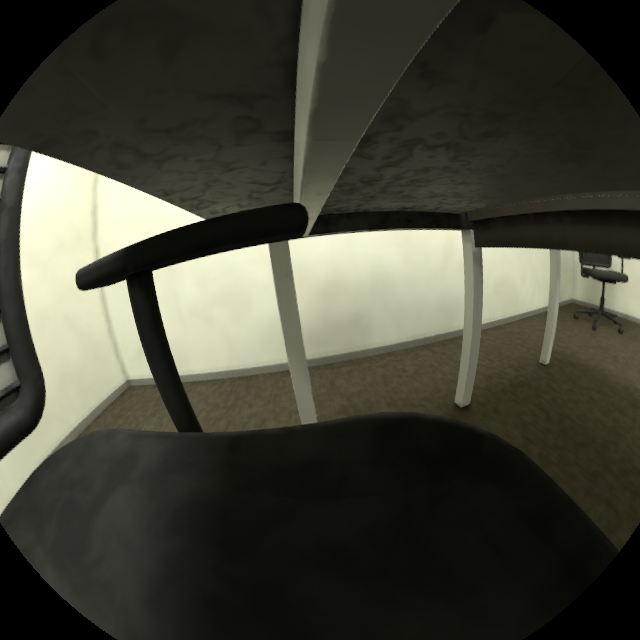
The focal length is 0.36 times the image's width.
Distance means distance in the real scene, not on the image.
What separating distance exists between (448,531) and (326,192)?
26.0 cm

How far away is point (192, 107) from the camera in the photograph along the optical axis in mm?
81

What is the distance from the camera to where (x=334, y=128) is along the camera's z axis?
0.267ft

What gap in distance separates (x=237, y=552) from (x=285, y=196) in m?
0.412

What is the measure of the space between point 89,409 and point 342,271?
1781 millimetres

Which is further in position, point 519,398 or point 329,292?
point 329,292

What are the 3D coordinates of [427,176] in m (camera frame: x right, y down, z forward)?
(0.159, -0.213, 0.266)

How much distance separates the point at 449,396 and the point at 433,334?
0.646 metres

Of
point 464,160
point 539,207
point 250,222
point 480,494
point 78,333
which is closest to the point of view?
point 480,494

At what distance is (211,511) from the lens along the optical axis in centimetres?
8.3

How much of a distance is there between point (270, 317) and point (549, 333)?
1.567m

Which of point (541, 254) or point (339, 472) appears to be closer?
point (339, 472)

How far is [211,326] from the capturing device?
1235 millimetres

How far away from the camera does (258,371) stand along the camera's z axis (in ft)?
4.346

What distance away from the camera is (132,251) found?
4.81 inches

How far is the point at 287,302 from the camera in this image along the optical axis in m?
0.568

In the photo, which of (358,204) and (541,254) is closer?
(358,204)

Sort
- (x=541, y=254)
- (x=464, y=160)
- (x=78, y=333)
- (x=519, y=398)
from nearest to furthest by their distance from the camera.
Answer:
(x=464, y=160) → (x=519, y=398) → (x=78, y=333) → (x=541, y=254)

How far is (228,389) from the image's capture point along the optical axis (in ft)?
3.857

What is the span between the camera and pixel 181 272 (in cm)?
113.7

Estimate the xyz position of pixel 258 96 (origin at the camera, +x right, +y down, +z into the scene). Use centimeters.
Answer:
(-3.8, -13.9, 9.0)

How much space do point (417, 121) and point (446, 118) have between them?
0.026m

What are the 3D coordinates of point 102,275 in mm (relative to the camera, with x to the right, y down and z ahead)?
(-175, -36, 122)
